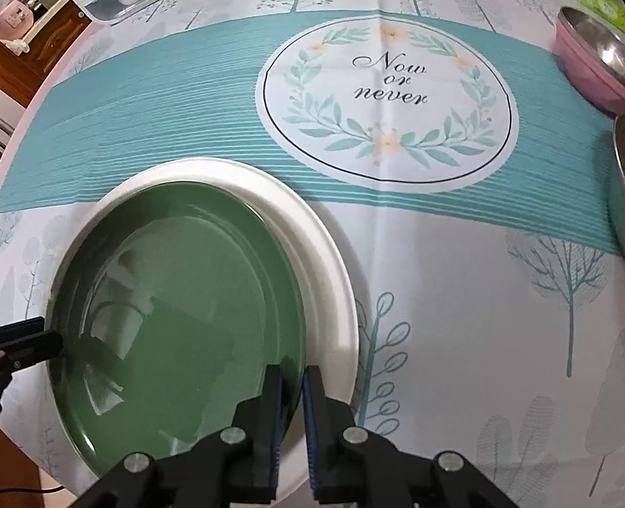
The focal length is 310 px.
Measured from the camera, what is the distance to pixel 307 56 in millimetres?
226

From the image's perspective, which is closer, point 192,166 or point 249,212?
point 249,212

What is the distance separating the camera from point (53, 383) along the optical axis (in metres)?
0.14

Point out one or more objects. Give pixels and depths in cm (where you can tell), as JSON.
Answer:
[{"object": "green plate", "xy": [177, 309], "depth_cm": 15.5}, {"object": "pink bowl", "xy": [605, 59]}, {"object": "white plate", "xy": [330, 268], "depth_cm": 15.0}, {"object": "green packet", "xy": [605, 0]}]

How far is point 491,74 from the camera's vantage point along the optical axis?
20.1 cm

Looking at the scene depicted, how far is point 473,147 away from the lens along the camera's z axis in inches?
7.16

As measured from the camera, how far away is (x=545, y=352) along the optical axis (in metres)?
0.14

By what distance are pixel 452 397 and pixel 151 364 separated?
6.61 inches

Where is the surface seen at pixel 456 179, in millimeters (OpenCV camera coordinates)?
(89, -48, 177)

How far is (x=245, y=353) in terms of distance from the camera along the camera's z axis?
139 mm

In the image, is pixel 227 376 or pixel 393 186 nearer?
pixel 227 376

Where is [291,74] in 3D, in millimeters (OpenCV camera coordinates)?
(-14, -145, 221)

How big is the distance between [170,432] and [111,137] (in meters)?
0.26

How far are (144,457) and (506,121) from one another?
0.27m

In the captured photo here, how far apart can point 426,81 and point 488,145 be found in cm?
6.9

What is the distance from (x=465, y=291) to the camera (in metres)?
0.16

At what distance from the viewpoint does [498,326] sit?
14.9 centimetres

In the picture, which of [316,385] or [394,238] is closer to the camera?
[316,385]
